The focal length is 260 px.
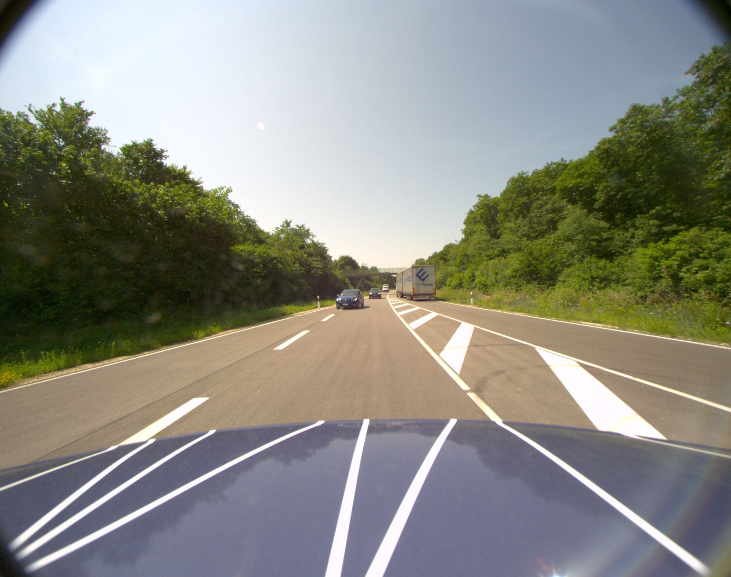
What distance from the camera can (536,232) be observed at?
1118 inches

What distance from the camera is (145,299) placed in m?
12.5

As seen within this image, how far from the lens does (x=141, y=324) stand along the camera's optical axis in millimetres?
11213

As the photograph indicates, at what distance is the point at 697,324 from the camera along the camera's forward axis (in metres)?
8.10

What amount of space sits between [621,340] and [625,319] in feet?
15.5

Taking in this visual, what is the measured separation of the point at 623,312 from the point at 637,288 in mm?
4180

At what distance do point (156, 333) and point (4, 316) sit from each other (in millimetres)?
3875

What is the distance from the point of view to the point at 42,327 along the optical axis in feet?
30.1

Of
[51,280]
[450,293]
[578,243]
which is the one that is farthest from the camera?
[450,293]

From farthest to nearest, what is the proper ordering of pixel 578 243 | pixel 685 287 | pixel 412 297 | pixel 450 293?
1. pixel 450 293
2. pixel 412 297
3. pixel 578 243
4. pixel 685 287

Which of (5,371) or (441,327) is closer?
(5,371)

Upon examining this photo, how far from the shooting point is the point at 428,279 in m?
27.3

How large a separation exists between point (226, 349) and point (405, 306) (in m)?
16.1

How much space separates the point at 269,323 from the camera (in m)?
14.0

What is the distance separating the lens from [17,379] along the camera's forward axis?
5598 mm

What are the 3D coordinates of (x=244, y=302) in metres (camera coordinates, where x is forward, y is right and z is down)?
(19.95, -9.48, 0.86)

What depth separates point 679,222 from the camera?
65.9 ft

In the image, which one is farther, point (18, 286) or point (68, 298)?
point (68, 298)

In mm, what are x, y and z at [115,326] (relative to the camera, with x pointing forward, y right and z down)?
(10876, -10662, 1475)

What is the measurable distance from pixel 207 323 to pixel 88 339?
482cm

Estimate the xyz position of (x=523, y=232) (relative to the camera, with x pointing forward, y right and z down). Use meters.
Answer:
(28.32, 17.21, -6.49)

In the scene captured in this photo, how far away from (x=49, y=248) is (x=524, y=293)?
27.0m
